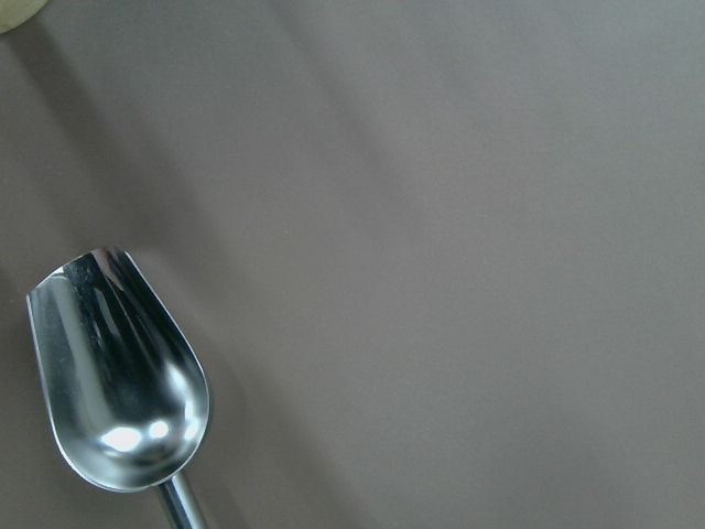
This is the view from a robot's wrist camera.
- Tell me the distance between the surface at column 398, row 195 and the surface at column 75, row 277. No need to be exact.
- around 209 mm
- What's the depth to the surface at column 322, row 185? No need to be exact.
- around 331 mm
- Estimate the distance from the camera to the surface at column 654, row 234. No need to be exact.
- around 340 mm
- what's the real distance the surface at column 654, row 234 to the surface at column 329, row 32
No need to be exact.
- around 251 mm
- Compute the depth of the surface at column 329, row 32 in camera coordinates. No need to be exact.
- around 321 mm
- How far back from the lens is the surface at column 436, row 378? No need to be exact.
- around 346 mm
